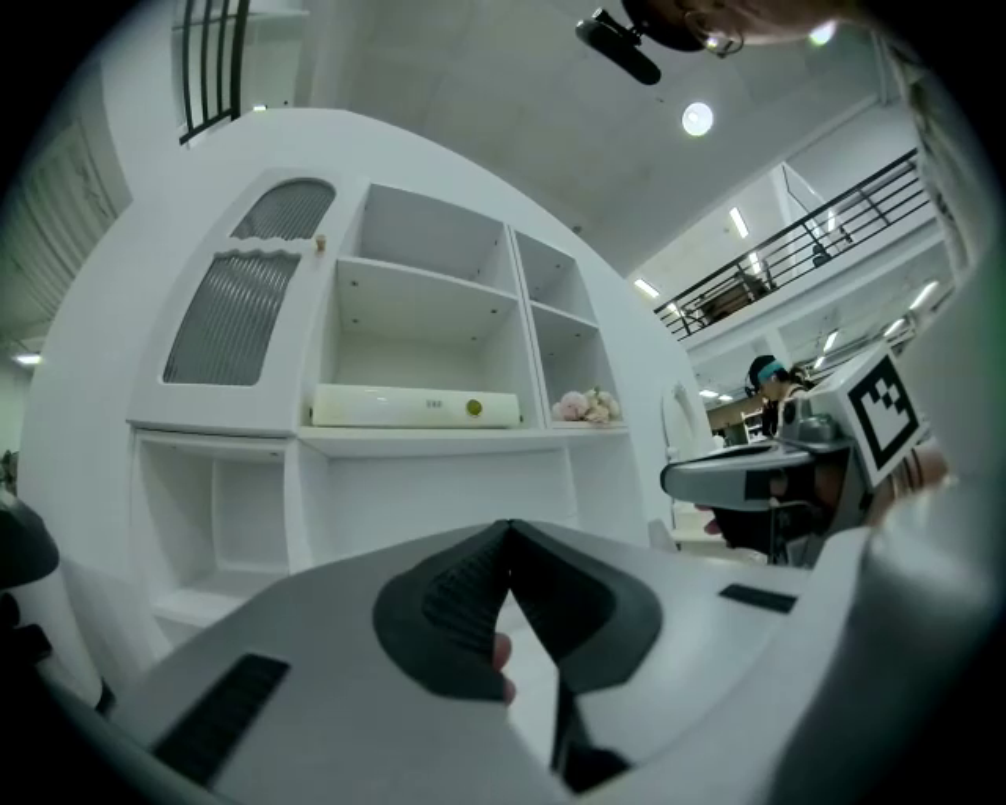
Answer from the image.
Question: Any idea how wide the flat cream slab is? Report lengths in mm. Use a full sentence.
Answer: The flat cream slab measures 58 millimeters across.

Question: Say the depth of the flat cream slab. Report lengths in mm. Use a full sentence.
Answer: The flat cream slab appears at a camera distance of 334 millimeters.

